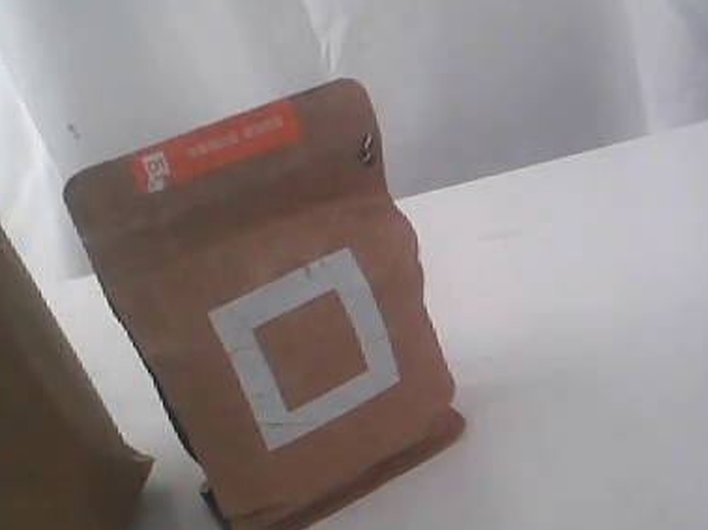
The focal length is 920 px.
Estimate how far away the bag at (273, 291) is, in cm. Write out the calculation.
Actual size ~ 18.0 cm
Opposite edges: (208, 127), (356, 498)
Size in pixels = sqrt((356 - 208)**2 + (498 - 127)**2) = 399 px
Distance = focal length * actual size / size in pixels = 920 * 18.0 / 399 = 41.5 cm
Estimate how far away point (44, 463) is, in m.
0.395
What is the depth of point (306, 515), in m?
0.431
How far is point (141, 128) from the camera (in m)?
0.806
